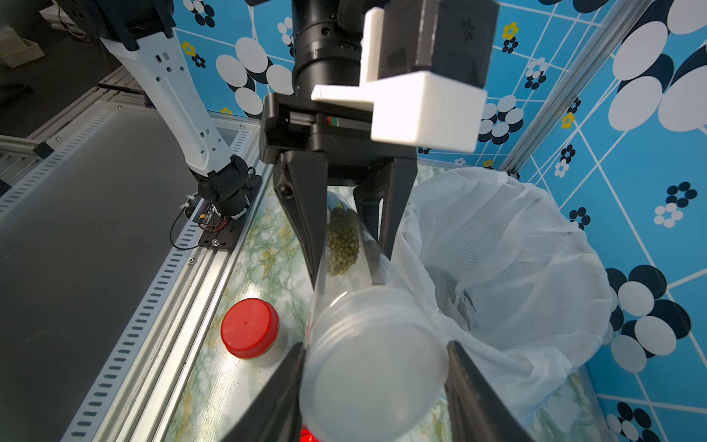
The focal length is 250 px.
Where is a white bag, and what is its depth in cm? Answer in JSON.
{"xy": [489, 246], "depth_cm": 40.5}
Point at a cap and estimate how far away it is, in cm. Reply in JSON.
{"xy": [251, 319], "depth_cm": 35.0}
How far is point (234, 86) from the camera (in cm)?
66.8
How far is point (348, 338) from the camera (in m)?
0.075
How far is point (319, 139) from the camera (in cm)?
13.5
